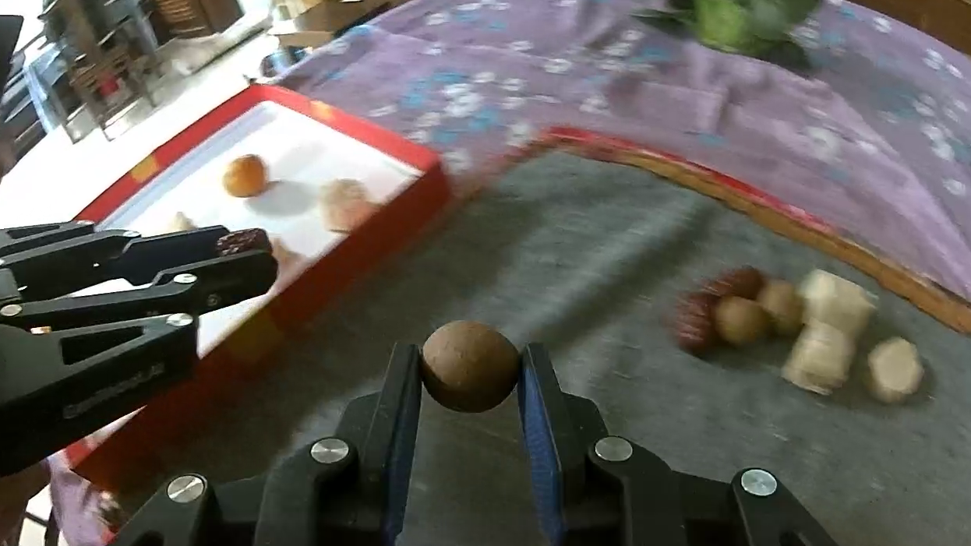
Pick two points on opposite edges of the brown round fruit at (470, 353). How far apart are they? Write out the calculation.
Physical size: about 2.2 cm
Endpoints: (470, 321), (470, 412)
Size in pixels = 412 - 321 = 91 px
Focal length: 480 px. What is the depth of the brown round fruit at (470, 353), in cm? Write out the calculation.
Distance = focal length * physical size / size in pixels = 480 * 2.2 / 91 = 11.6 cm
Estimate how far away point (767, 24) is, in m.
0.282
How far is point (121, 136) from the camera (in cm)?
235.2
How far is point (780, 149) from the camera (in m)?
0.256
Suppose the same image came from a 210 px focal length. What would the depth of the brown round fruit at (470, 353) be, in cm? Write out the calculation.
Distance = focal length * physical size / size in pixels = 210 * 2.2 / 91 = 5.1 cm
